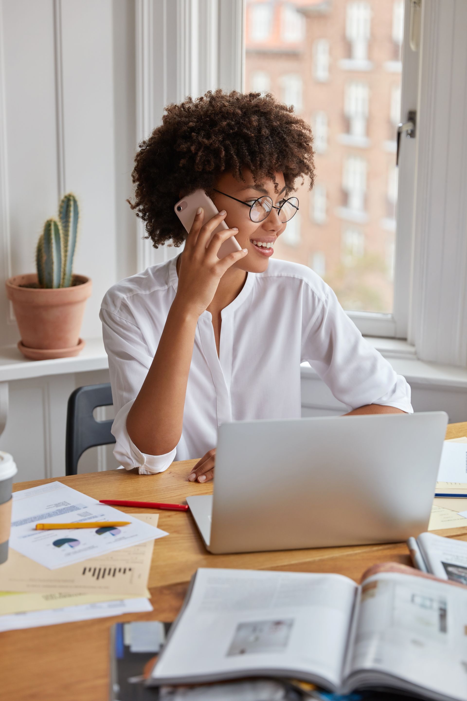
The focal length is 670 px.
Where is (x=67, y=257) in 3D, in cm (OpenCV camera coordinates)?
(-53, -30, 213)

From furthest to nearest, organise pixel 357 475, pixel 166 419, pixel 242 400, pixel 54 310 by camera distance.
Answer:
pixel 54 310
pixel 242 400
pixel 166 419
pixel 357 475

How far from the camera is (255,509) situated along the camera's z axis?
927mm

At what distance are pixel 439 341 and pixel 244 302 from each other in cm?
90

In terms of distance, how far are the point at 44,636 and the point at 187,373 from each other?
26.8 inches

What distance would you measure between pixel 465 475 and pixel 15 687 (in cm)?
90

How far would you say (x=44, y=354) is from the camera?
2.16m

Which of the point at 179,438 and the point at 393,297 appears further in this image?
the point at 393,297

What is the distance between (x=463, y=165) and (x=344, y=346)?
33.9 inches

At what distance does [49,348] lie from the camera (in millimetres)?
2180

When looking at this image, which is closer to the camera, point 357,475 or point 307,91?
point 357,475

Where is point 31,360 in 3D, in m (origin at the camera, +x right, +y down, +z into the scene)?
(-0.65, 0.03, 2.17)

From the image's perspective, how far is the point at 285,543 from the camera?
0.97 m

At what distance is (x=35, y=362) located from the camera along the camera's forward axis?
2.14 meters

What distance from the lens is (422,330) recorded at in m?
2.28

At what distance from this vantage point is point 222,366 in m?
1.61

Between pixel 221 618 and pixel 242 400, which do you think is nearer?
pixel 221 618

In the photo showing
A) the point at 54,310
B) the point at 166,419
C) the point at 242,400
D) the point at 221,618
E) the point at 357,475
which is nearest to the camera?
the point at 221,618

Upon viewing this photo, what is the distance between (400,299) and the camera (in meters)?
2.43

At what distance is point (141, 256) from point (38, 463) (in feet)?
2.70

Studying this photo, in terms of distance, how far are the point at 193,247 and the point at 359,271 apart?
3.90ft

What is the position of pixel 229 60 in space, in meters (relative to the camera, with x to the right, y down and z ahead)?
(-0.02, -1.03, 2.38)

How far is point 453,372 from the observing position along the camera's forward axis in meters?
2.17
